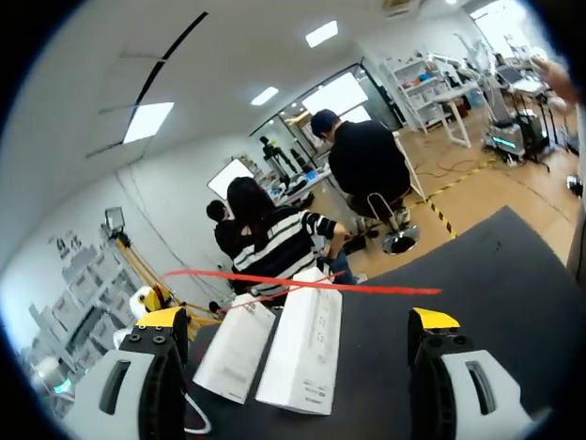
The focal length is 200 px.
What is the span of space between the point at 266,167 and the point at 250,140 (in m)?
1.089

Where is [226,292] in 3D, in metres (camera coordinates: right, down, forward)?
(-1.018, 1.102, 2.762)

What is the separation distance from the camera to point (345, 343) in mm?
315

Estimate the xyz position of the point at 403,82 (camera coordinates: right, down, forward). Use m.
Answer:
(2.193, -2.814, 2.813)

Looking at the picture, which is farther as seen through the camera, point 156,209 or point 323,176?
point 156,209

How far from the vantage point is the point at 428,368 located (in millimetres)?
42

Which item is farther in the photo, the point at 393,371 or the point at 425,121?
the point at 425,121

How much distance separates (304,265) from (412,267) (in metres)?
0.570

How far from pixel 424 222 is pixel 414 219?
12.7 centimetres

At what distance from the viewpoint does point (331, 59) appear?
11.505 ft

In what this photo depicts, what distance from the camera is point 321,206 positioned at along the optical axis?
3.542m

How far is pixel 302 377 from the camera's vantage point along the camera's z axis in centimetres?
21.4

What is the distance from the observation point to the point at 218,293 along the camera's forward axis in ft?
8.623

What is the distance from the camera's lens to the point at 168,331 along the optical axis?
0.062 m

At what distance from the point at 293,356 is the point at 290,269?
0.631 meters

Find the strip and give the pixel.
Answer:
(302, 285)

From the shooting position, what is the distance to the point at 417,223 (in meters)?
1.509

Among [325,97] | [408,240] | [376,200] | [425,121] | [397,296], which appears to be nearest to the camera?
[397,296]
